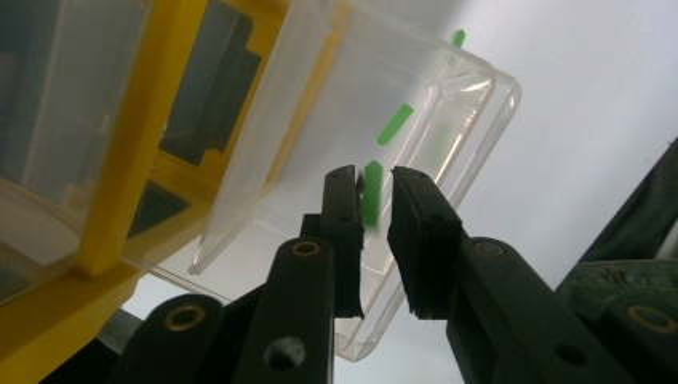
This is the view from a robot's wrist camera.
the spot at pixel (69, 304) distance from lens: 11.4 cm
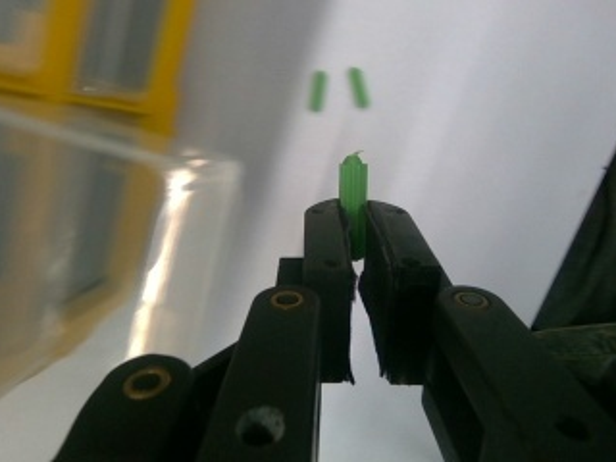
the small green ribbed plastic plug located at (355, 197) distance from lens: 10.3 cm
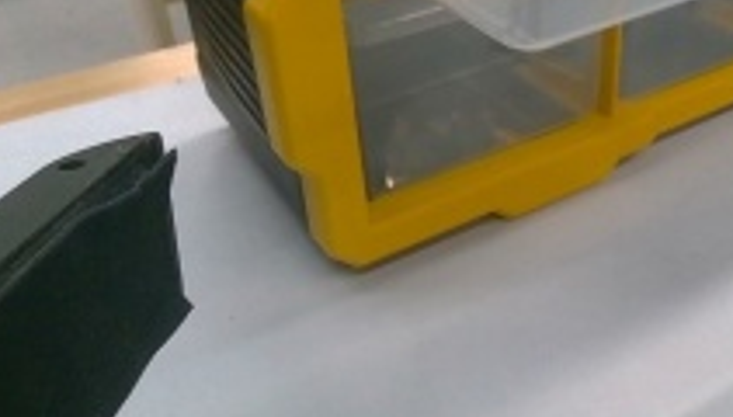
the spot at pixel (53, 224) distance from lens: 7.5 cm
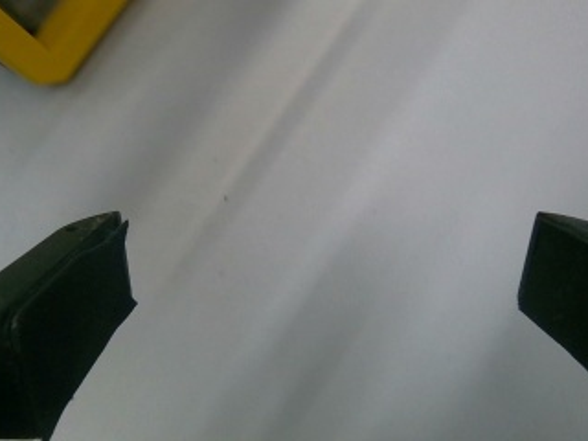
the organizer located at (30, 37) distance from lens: 17.2 cm
